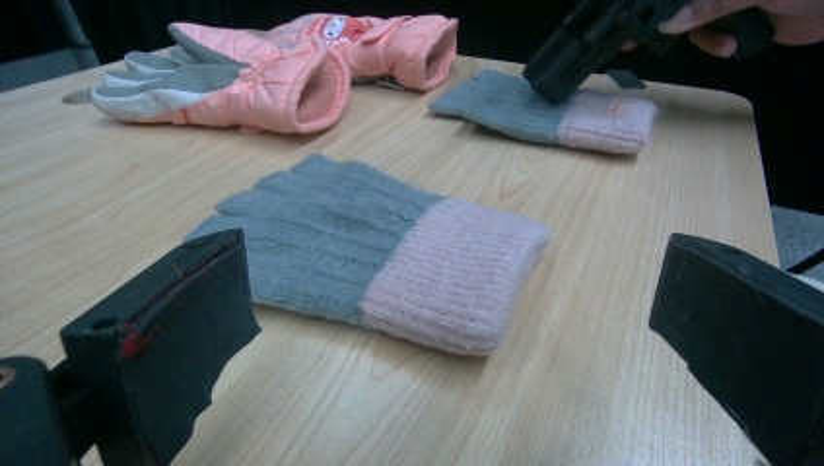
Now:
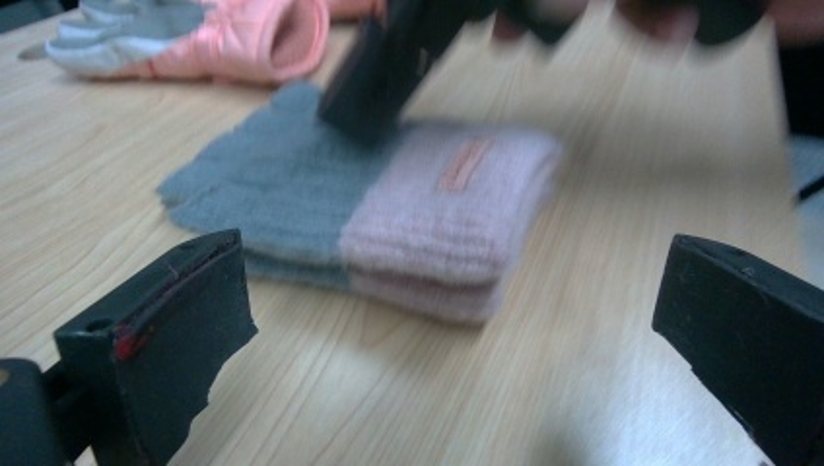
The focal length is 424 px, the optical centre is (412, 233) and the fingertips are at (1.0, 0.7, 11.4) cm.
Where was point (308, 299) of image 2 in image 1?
[321, 333]
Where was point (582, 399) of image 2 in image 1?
[579, 438]
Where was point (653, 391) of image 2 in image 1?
[648, 434]
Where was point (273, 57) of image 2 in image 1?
[298, 112]
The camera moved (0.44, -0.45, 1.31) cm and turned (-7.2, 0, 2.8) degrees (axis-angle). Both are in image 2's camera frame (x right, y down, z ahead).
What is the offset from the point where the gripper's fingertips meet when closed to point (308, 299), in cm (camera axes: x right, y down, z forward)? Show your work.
Same point in image 1: (321, 333)
Lens distortion: small
Without the rotation = (321, 333) rotated by (7.2, 0, -2.8) degrees = (327, 282)
Disparity in x = 327 - 308 = 19 px
Pixels from centre = 327 - 412 = -85 px
Depth = (focal length × move right - pixels from centre × move ahead) / disparity = (424 × 0.44 - (-85) × 1.31) / 19 = (186.56 - (-111.35)) / 19 = 297.91 / 19 = 15.7 cm
Right of the camera = (x - centre x) × depth / focal length = (308 - 412) × 15.7 / 424 = -3.9 cm
Down from the camera = (y - centre y) × depth / focal length = (299 - 233) × 15.7 / 424 = 2.4 cm
From the fingertips = (right, down, depth) - fingertips = (-3.9, 2.4, 15.7) - (1.0, 0.7, 11.4) = (-4.9, 1.7, 4.3) cm
Would closing now pinch that exact spot? no
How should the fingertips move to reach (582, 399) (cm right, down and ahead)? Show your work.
Same point in image 1: (579, 438)
Lens distortion: small
Without the rotation = (579, 438) rotated by (7.2, 0, -2.8) degrees = (579, 368)
Disparity in y = 368 - 399 = -31 px
Pixels from centre = 368 - 233 = 135 px
Depth = (focal length × move down - pixels from centre × move ahead) / disparity = (424 × (-0.45) - 135 × 1.31) / (-31) = (-190.8 - 176.85) / (-31) = -367.65 / (-31) = 11.9 cm
Right of the camera = (x - centre x) × depth / focal length = (582 - 412) × 11.9 / 424 = 4.8 cm
Down from the camera = (y - centre y) × depth / focal length = (399 - 233) × 11.9 / 424 = 4.7 cm
From the fingertips = (right, down, depth) - fingertips = (4.8, 4.7, 11.9) - (1.0, 0.7, 11.4) = (3.8, 4.0, 0.5) cm
Would closing now pinch that exact spot? no
